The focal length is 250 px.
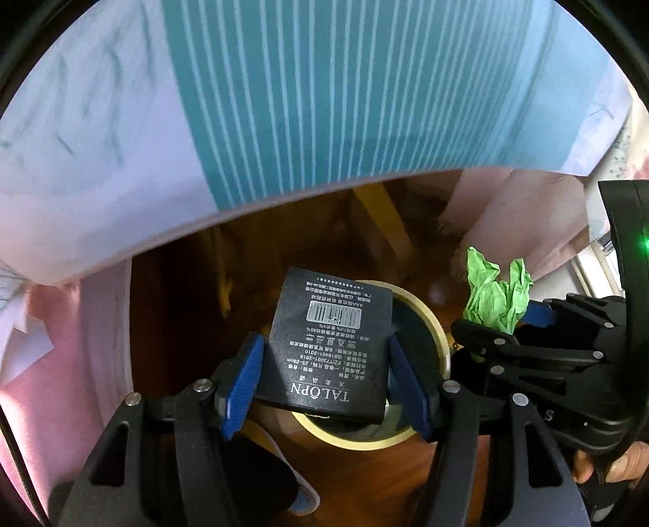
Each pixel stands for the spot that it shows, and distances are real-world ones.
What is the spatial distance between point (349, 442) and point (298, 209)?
648 mm

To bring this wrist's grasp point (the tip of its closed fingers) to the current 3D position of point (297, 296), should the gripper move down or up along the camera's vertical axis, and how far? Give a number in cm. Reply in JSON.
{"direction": "up", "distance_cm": 2.4}

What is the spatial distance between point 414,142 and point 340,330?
88mm

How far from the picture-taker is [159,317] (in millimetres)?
437

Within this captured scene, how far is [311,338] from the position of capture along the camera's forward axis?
11.4 cm

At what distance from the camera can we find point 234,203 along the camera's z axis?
7.4 centimetres

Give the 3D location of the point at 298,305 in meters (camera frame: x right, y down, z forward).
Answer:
(-0.012, 0.015, 0.123)

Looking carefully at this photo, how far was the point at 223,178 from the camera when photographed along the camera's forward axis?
0.211 ft

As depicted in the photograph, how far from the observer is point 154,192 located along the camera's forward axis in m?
0.06

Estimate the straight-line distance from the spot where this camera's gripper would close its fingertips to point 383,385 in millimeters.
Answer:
42

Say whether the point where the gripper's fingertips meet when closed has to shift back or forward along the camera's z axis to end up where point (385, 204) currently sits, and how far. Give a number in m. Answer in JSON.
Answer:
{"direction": "forward", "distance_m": 0.189}

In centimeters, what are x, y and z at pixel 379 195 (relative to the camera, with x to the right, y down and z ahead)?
(7.1, -10.0, 30.0)

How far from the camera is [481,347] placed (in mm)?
121

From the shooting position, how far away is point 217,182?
2.54 inches

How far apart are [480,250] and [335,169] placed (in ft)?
1.69

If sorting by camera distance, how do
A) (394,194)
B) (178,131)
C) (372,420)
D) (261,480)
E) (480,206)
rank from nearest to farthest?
1. (178,131)
2. (372,420)
3. (261,480)
4. (480,206)
5. (394,194)

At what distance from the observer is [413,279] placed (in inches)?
24.92

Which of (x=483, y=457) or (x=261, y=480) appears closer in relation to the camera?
(x=261, y=480)

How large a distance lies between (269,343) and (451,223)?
0.64 metres

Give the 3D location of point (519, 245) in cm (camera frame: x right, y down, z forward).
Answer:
(39.5, -5.9, 38.7)

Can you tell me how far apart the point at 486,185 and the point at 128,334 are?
739mm

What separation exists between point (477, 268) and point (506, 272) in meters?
0.44

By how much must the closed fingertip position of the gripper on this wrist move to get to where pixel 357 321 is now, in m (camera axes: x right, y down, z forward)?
(0.017, -0.012, -0.010)

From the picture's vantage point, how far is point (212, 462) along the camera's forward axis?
0.140ft

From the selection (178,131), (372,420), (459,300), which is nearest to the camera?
(178,131)

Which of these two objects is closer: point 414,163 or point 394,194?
point 414,163
